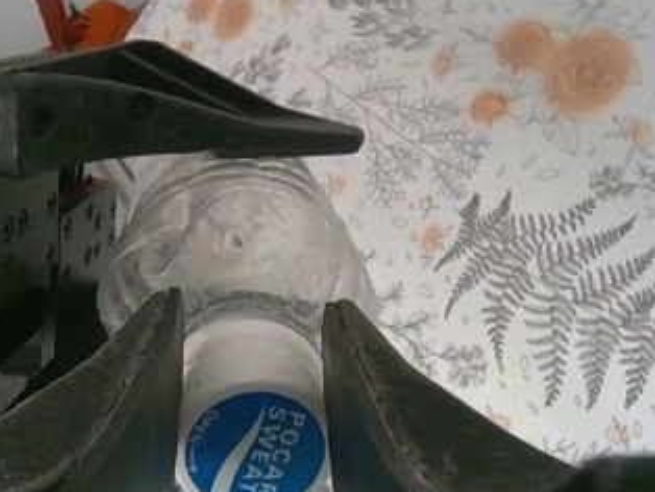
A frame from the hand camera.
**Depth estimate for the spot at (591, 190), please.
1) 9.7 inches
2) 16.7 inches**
2

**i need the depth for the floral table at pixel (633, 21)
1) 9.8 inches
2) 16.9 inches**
2

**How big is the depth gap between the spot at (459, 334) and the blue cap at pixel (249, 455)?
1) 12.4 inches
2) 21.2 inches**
1

